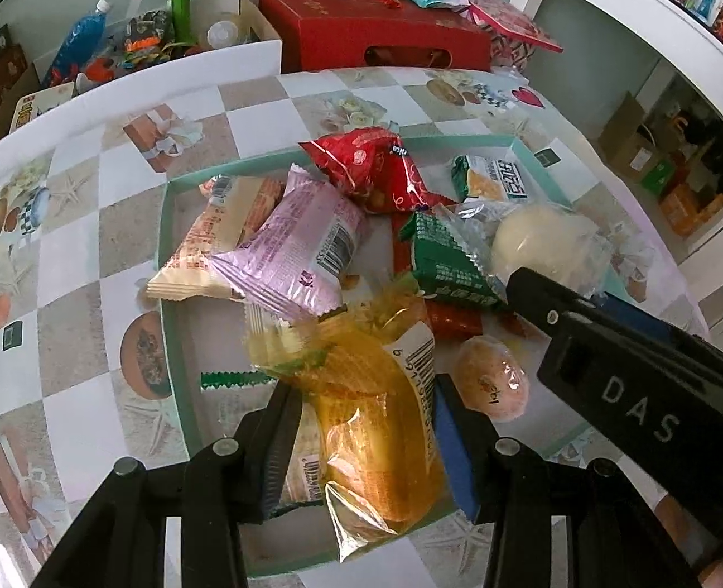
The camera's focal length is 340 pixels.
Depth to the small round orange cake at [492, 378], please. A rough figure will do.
0.16m
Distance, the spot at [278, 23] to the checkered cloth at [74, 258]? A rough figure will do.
0.41m
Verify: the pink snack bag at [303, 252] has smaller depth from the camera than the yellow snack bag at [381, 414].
Nope
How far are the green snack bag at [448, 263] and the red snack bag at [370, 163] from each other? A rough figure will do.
0.07m
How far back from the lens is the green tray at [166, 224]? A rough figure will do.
0.18m
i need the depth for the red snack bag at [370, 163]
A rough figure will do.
0.18m
